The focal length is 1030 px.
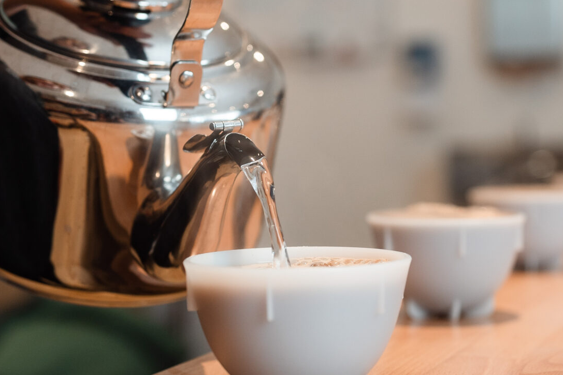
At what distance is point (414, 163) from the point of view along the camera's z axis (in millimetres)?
3343

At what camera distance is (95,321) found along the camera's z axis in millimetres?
2274

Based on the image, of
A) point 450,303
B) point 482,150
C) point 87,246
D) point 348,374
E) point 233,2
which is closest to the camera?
point 348,374

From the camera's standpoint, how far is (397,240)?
2.44ft

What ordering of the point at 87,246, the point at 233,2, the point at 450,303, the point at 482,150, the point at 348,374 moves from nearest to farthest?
the point at 348,374 < the point at 87,246 < the point at 450,303 < the point at 482,150 < the point at 233,2

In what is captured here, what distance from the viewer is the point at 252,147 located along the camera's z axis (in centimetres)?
53

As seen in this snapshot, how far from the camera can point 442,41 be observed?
3.31 metres

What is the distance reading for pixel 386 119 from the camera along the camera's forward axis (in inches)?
133

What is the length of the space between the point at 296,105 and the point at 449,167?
59 cm

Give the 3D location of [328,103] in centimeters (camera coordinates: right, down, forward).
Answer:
(16, -29, 350)

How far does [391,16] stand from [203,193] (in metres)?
2.90

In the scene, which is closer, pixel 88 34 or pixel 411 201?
pixel 88 34

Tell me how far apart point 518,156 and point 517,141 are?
0.58 feet

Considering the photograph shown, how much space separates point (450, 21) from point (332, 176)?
25.3 inches

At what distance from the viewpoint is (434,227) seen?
2.37ft

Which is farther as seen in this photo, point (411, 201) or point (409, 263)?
point (411, 201)

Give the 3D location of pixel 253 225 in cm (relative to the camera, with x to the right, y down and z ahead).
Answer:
(-2, 2, 64)

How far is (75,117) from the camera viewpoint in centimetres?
60

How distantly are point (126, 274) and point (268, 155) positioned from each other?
12 centimetres

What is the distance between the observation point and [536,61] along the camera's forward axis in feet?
10.3

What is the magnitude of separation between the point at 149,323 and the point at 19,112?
175 cm

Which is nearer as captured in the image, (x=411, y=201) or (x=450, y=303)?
(x=450, y=303)

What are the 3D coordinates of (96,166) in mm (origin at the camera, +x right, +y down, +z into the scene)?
(-105, -12, 599)
